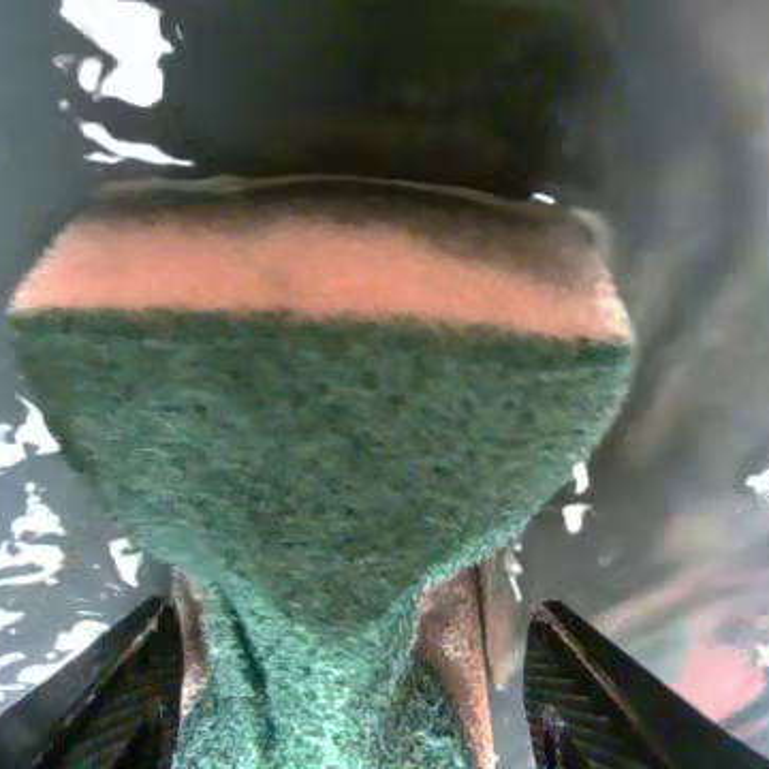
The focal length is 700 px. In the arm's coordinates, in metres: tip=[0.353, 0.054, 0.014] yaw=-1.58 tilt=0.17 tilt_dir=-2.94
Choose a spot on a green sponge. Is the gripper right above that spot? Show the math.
Green sponge: at (321, 458)
Where the gripper would land: (349, 636)
Gap right in the image ≈ -0.003 m
Gap up in the image ≈ 0.036 m
Image right, in the arm's axes = (cos(yaw), sin(yaw)) = (cos(-1.58), sin(-1.58)) = (-0.009, -1.000)
Image up, in the arm's axes = (-sin(yaw), cos(yaw)) = (1.000, -0.009)
Move = gap right × image right + gap up × image up = -0.003 × (-0.009, -1.000) + 0.036 × (1.000, -0.009) = (0.036, 0.003) m
New position = tip + move = (0.353, 0.054) + (0.036, 0.003) = (0.389, 0.057) m
Length of the move = √(0.036² + 0.003²) = 0.036 m
Lined up (within 0.02 m)? 0.036 ≥ 0.02, so no
